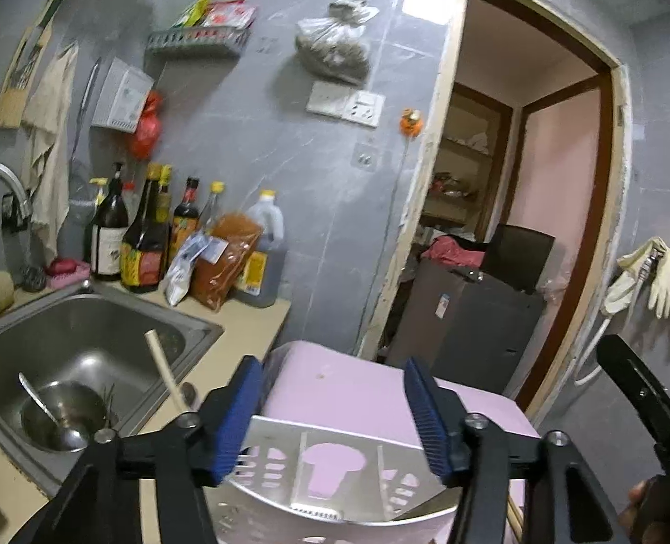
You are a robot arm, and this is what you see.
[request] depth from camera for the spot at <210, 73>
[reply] 61.0 cm.
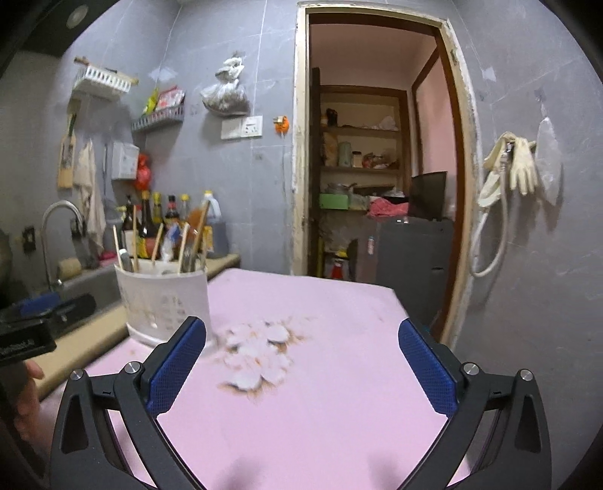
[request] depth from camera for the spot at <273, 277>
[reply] 61.9 cm.
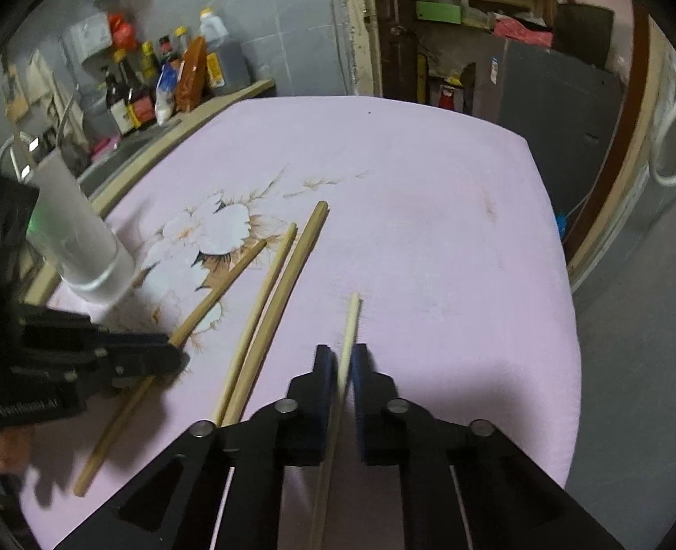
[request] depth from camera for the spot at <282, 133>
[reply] 27.6 cm.
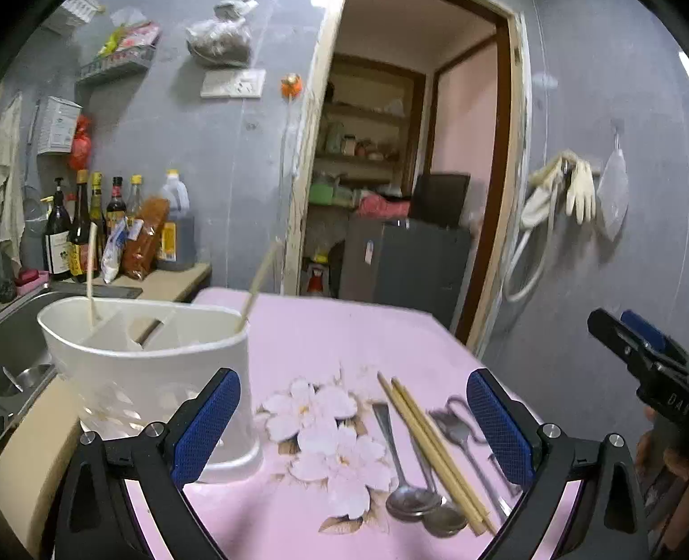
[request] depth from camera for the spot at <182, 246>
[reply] 58.7 cm.
